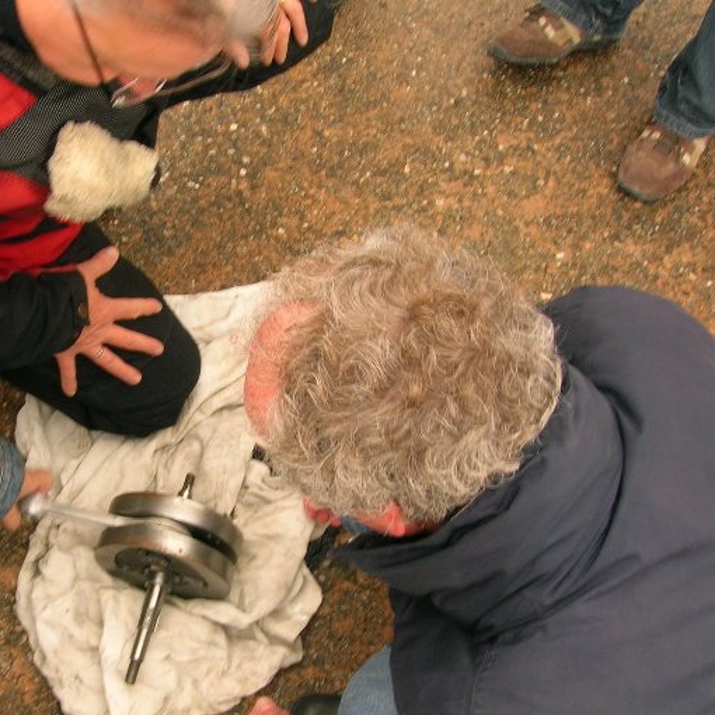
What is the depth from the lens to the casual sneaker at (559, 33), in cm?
206.4
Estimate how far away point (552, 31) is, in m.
2.01
